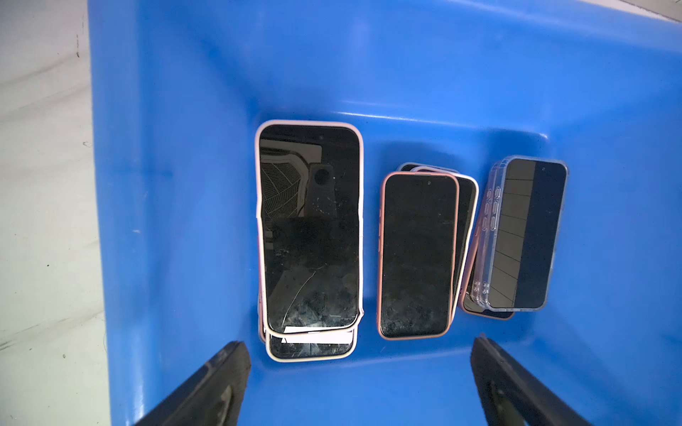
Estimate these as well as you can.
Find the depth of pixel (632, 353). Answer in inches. 8.2 in
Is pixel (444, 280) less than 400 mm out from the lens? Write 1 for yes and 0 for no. 1
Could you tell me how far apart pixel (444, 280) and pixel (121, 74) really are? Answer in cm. 25.1 cm
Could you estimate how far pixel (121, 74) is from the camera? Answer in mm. 91 mm
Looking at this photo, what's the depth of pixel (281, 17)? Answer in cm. 12.0 cm
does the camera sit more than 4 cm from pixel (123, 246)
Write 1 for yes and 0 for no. 1
